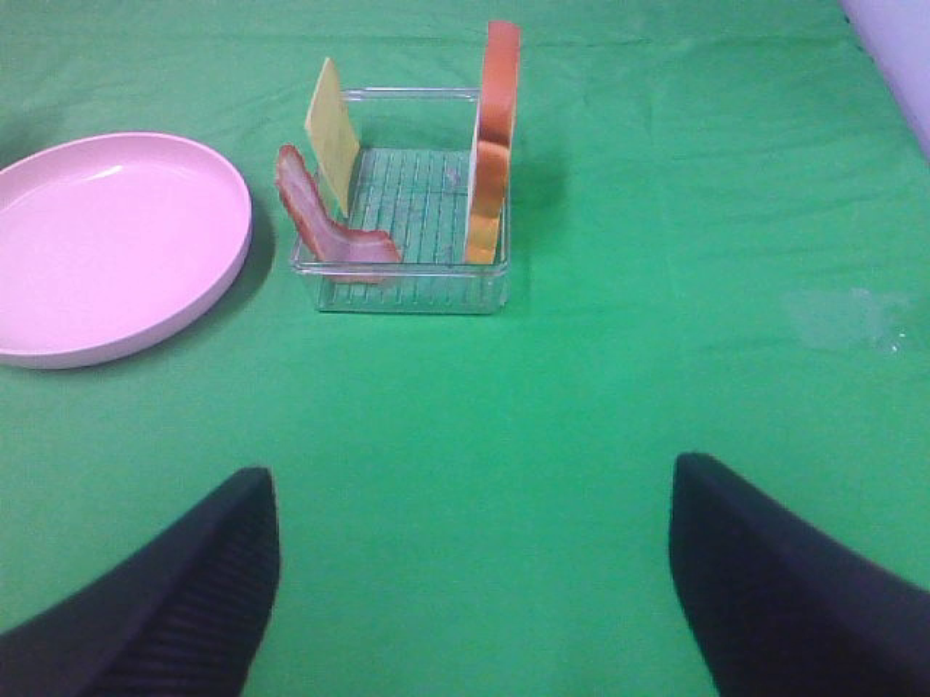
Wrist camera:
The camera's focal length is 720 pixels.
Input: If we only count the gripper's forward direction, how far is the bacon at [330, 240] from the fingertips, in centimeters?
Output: Approx. 38 centimeters.
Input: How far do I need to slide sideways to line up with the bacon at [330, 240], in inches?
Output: Left by 3 inches.
